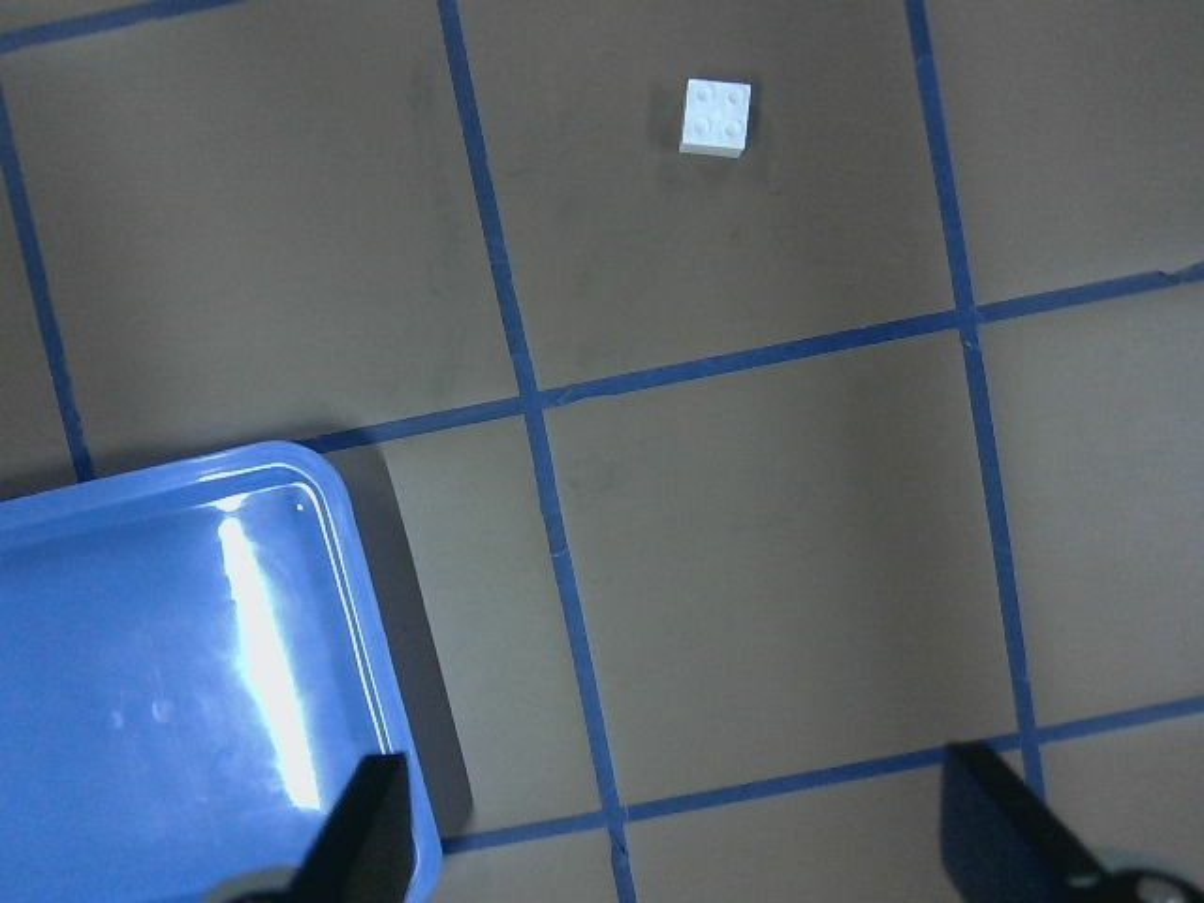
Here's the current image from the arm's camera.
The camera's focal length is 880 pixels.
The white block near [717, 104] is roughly 31 mm across.
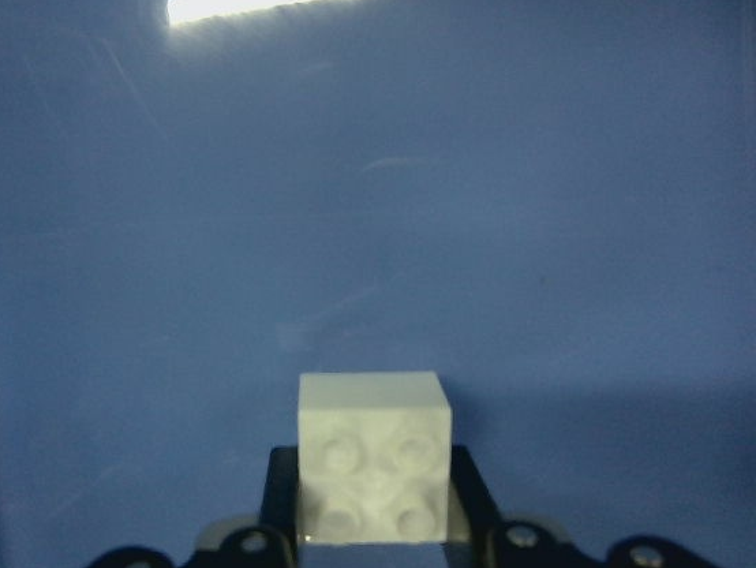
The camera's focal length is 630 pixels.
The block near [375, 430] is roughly 31 mm across.
